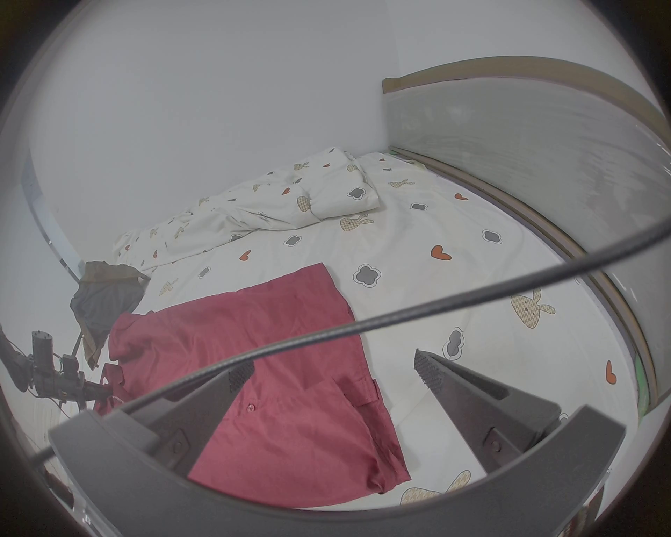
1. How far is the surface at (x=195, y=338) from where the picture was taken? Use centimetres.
Maybe 28.5 cm.
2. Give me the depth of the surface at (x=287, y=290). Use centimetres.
It's roughly 31.8 cm from the lens.
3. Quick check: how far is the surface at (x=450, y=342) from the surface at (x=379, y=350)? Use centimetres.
9.3 cm or so.
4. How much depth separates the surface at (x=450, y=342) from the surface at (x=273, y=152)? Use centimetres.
65.3 cm behind.
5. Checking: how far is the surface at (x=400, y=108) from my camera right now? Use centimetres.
64.0 cm.
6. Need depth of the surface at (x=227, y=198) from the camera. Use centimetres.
Its depth is about 77.4 cm.
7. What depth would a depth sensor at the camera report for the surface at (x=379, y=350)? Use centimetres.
I'd estimate 21.8 cm.
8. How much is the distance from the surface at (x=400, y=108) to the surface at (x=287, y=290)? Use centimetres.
About 93.3 cm.
